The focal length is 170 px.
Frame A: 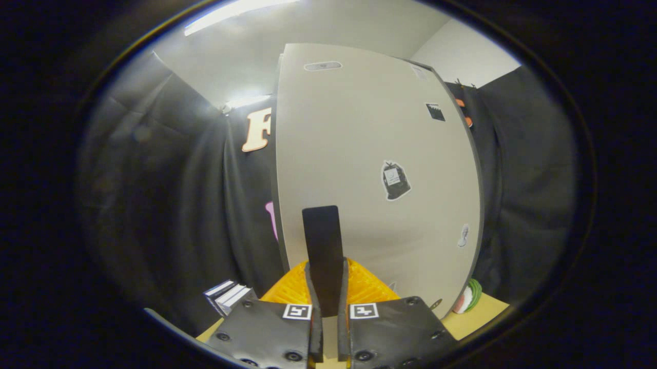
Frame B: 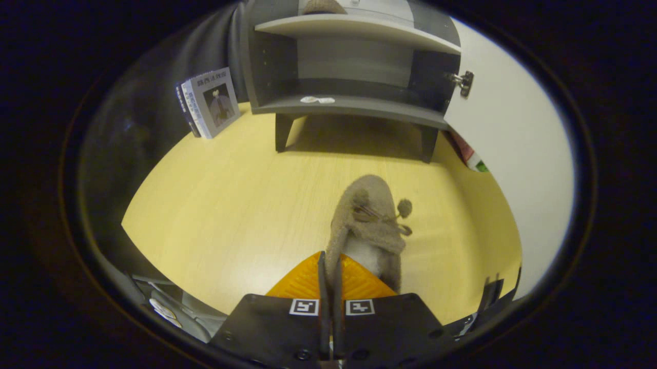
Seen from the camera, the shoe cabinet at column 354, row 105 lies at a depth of 242 mm.
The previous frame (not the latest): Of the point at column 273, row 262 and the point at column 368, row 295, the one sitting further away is the point at column 273, row 262.
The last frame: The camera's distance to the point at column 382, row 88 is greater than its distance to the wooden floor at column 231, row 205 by 84 mm.
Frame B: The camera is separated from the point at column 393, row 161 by 355 mm.
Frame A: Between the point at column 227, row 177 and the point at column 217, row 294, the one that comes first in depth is the point at column 217, row 294.
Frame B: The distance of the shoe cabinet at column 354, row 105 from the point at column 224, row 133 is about 407 mm.
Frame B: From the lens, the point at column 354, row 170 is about 330 mm away.
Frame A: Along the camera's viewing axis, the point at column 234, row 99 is 1518 mm out.
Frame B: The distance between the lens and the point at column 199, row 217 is 247 mm.
